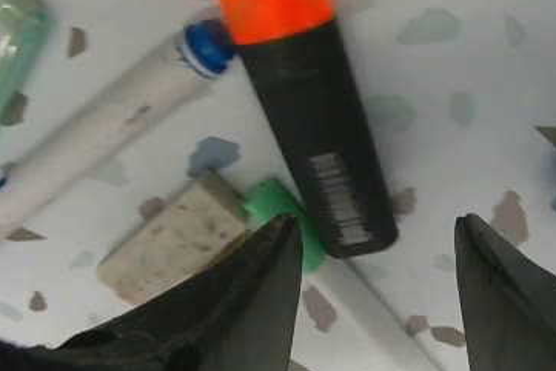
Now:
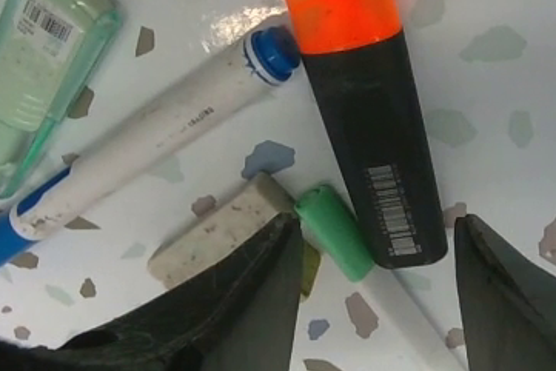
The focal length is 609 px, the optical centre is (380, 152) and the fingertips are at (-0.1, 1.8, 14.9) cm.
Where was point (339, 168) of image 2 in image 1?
[285, 160]
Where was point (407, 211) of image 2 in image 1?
[354, 199]
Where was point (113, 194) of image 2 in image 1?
[54, 202]
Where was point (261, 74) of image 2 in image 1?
[196, 68]
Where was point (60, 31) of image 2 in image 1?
out of view
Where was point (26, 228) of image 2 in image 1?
out of view
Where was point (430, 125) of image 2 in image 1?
[371, 111]
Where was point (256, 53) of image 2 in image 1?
[190, 47]
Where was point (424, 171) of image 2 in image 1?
[368, 157]
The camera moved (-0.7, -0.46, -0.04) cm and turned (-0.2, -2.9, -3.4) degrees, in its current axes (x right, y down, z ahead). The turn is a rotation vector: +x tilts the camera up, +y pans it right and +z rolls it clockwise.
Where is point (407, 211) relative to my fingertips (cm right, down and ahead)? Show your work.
Match in image 1: (354, 199)
Lens distortion: small
Corrected for the turn = (354, 199) rotated by (0.2, 2.9, 3.4) degrees = (382, 196)
Shift in x = 382 - 407 = -25 px
Pixels from centre = 382 - 380 = 2 px
Depth = (focal length * move right - pixels from centre * move ahead) / shift = (609 * (-0.7) - 2 * (-0.04)) / (-25) = (-426.3 - (-0.08)) / (-25) = -426.22 / (-25) = 17.0 cm
Right of the camera = (x - centre x) * depth / focal length = (407 - 380) * 17.0 / 609 = 0.8 cm
Down from the camera = (y - centre y) * depth / focal length = (211 - 152) * 17.0 / 609 = 1.6 cm
From the fingertips = (right, down, depth) - fingertips = (0.8, 1.6, 17.0) - (-0.1, 1.8, 14.9) = (0.9, -0.2, 2.1) cm
Is that point where the fingertips would close? maybe
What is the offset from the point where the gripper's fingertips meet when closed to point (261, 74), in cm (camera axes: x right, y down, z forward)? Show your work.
Match in image 1: (196, 68)
Lens distortion: small
Corrected for the turn = (196, 68) rotated by (0.2, 2.9, 3.4) degrees = (234, 57)
Shift in x = 234 - 261 = -27 px
Pixels from centre = 234 - 380 = -146 px
Depth = (focal length * move right - pixels from centre * move ahead) / shift = (609 * (-0.7) - (-146) * (-0.04)) / (-27) = (-426.3 - 5.84) / (-27) = -432.14 / (-27) = 16.0 cm
Right of the camera = (x - centre x) * depth / focal length = (261 - 380) * 16.0 / 609 = -3.1 cm
Down from the camera = (y - centre y) * depth / focal length = (74 - 152) * 16.0 / 609 = -2.0 cm
From the fingertips = (right, down, depth) - fingertips = (-3.1, -2.0, 16.0) - (-0.1, 1.8, 14.9) = (-3.0, -3.8, 1.1) cm
Is that point where the fingertips would close? no
